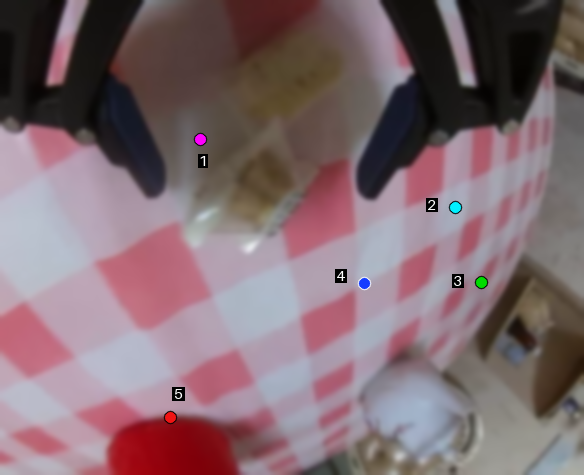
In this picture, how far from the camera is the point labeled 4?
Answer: 23.6 centimeters.
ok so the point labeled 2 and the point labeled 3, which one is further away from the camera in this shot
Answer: The point labeled 3.
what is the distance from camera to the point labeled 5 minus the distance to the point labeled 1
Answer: 7.4 centimeters.
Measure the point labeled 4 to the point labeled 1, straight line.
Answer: 17.4 centimeters.
